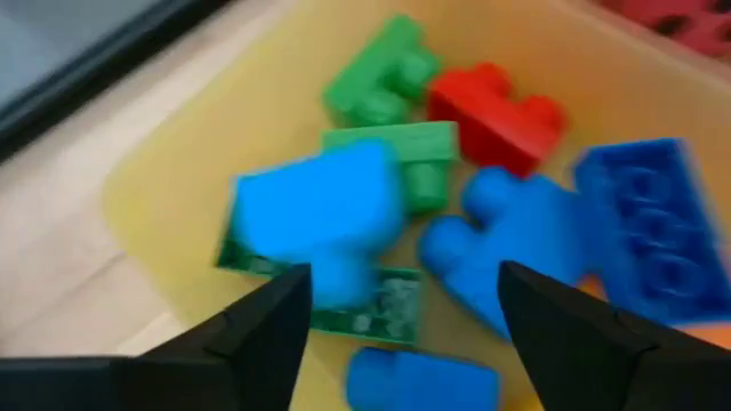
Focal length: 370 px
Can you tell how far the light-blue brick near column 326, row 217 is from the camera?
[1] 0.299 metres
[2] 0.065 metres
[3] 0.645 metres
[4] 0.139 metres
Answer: [4] 0.139 metres
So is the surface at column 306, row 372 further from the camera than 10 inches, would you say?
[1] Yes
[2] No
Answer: [2] No
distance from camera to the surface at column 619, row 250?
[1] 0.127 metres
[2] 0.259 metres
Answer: [1] 0.127 metres
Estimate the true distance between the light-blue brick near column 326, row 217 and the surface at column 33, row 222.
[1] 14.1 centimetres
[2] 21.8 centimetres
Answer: [2] 21.8 centimetres
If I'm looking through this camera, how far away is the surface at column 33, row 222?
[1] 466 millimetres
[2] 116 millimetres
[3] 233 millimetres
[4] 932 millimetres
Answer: [3] 233 millimetres
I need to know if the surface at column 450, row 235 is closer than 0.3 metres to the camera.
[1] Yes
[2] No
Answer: [1] Yes
